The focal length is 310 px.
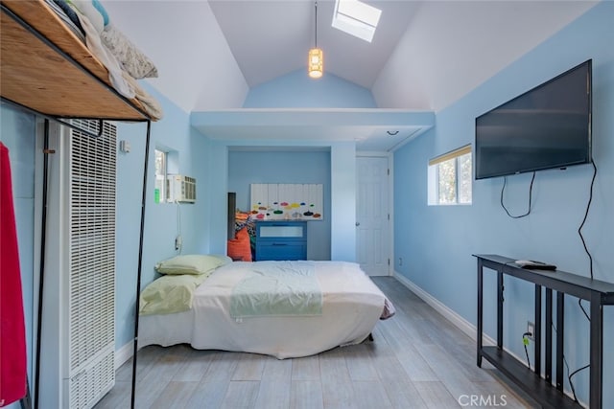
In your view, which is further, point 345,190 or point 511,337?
point 345,190

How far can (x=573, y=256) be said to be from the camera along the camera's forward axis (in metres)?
1.72

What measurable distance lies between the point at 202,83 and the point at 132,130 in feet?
4.70

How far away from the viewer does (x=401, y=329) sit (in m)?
2.95

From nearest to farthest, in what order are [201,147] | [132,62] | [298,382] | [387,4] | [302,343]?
[132,62]
[298,382]
[302,343]
[387,4]
[201,147]

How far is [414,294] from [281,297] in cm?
242

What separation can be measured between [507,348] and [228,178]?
437cm

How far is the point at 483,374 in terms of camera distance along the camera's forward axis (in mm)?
2150

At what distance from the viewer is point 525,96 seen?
6.29ft

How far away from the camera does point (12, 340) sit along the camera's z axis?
1.05 metres

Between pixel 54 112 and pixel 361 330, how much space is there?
2430 millimetres

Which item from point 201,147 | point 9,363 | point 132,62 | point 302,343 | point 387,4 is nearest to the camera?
point 9,363

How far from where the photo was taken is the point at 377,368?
2223mm

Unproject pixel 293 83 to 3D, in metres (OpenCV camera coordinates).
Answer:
(-0.24, -2.08, 5.25)

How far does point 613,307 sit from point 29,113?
2.94 meters

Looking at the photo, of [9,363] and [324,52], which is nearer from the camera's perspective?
[9,363]

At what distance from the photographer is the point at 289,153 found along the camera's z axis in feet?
17.4

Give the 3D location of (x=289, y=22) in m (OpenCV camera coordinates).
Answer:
(-0.21, -2.19, 3.67)

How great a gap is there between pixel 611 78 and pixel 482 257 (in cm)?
123

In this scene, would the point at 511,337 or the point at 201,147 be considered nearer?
the point at 511,337

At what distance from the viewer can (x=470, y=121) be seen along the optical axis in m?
2.75

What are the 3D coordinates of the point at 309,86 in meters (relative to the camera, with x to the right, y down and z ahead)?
(0.04, -2.03, 5.25)

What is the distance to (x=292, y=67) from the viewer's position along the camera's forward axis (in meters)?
5.04
